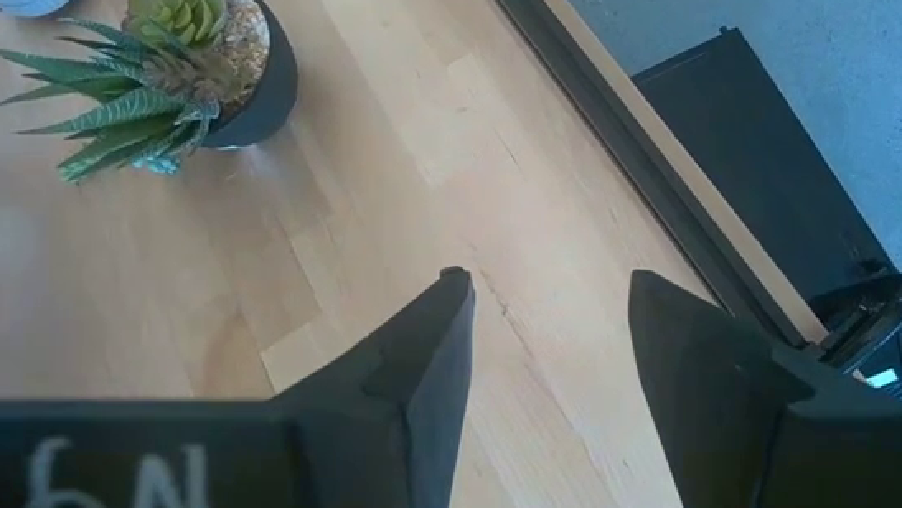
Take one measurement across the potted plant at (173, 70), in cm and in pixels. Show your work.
Real span ≈ 12.8 cm
Edges: (53, 133), (274, 18)
Apparent span = √((274 - 53)² + (133 - 18)²) = 249 px
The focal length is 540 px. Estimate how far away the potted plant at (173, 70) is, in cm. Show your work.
Distance = focal length · real span / apparent span = 540 · 12.8 / 249 = 27.8 cm
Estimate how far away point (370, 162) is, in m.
0.34
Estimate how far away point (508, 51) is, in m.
0.34
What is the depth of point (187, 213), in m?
0.36
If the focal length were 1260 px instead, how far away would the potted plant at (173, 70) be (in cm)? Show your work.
Distance = focal length · real span / apparent span = 1260 · 12.8 / 249 = 64.8 cm
